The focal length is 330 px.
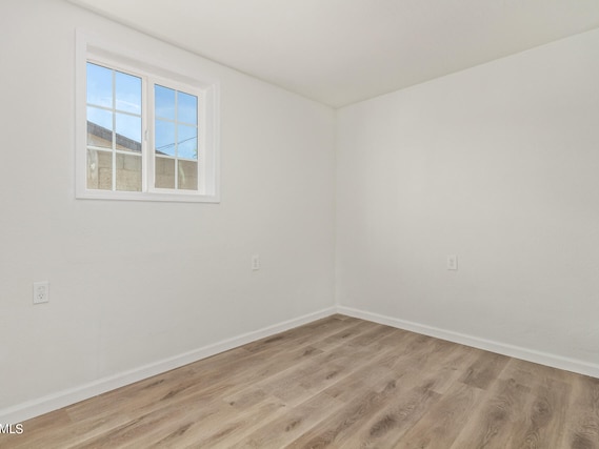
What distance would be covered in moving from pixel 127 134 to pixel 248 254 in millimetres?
1316

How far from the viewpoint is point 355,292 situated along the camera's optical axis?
363 centimetres

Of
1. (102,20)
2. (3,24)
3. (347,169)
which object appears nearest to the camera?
(3,24)

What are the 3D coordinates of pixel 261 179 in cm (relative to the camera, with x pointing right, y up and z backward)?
(-34, 41, -298)

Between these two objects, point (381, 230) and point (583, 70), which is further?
point (381, 230)

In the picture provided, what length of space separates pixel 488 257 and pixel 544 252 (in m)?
0.36

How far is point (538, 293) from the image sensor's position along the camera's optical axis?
8.27ft

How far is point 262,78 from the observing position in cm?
293

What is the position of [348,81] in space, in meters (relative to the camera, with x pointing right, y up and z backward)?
(0.44, 1.29, -3.02)

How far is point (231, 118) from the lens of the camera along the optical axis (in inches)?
107

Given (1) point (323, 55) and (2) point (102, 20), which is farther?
(1) point (323, 55)

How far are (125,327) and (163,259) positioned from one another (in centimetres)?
50

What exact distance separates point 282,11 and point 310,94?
1.35 meters

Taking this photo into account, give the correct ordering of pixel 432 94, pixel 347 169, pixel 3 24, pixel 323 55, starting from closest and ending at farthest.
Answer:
1. pixel 3 24
2. pixel 323 55
3. pixel 432 94
4. pixel 347 169

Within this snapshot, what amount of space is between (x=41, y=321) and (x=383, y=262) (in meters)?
2.78

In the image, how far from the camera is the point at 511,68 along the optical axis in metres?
2.61

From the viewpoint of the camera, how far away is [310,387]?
211cm

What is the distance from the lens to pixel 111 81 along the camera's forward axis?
7.11 feet

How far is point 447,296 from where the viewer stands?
2963 mm

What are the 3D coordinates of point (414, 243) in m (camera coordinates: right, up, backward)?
(1.07, -0.18, -3.17)

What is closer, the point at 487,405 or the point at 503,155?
the point at 487,405

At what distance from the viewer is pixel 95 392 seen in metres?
1.96

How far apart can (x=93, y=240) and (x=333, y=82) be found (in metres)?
2.35
